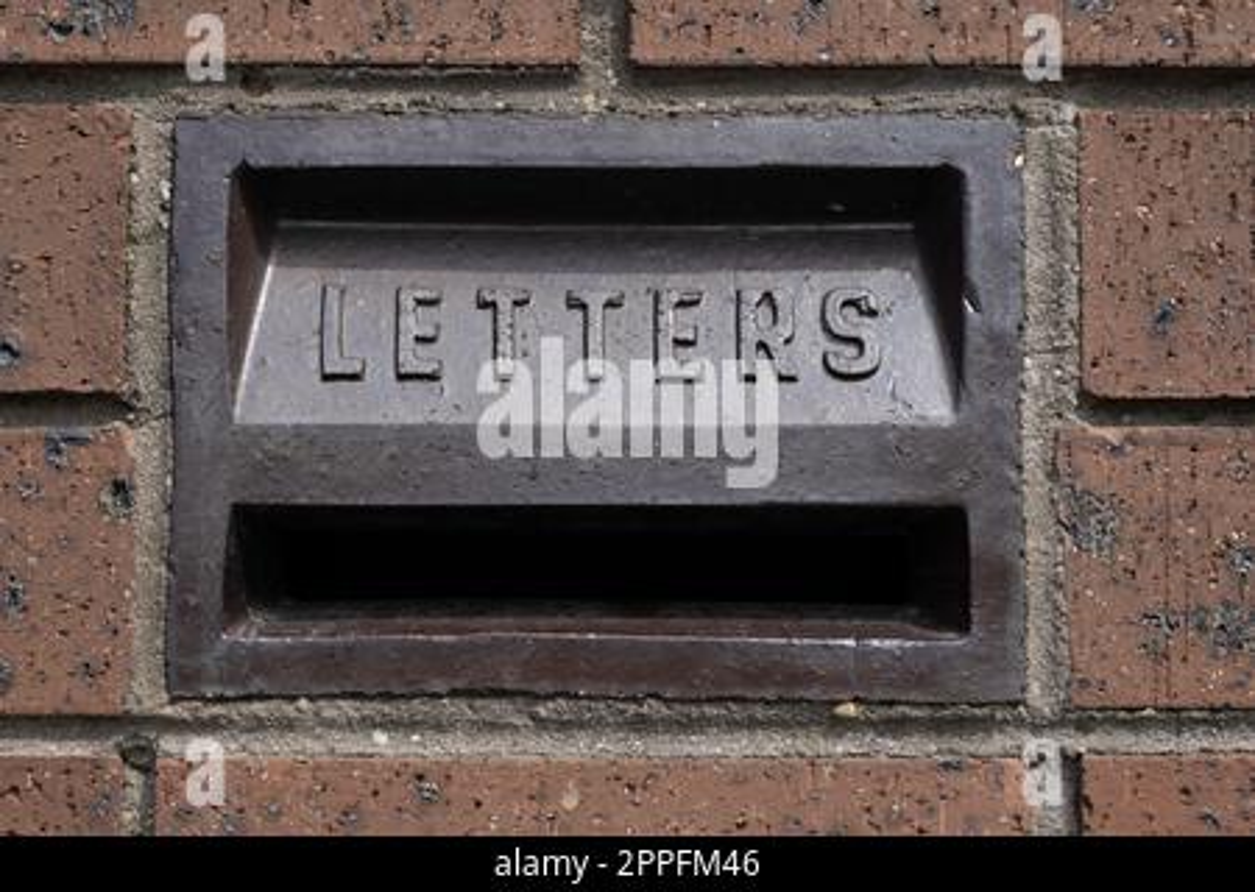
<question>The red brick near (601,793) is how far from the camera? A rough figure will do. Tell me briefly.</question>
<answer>The red brick near (601,793) appears at a camera distance of 80 cm.</answer>
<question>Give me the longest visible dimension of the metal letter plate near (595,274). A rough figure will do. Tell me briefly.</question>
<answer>At its longest, the metal letter plate near (595,274) measures roughly 22 cm.</answer>
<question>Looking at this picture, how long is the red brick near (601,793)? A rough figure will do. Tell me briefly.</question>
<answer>Physically, the red brick near (601,793) is about 23 cm in length.</answer>
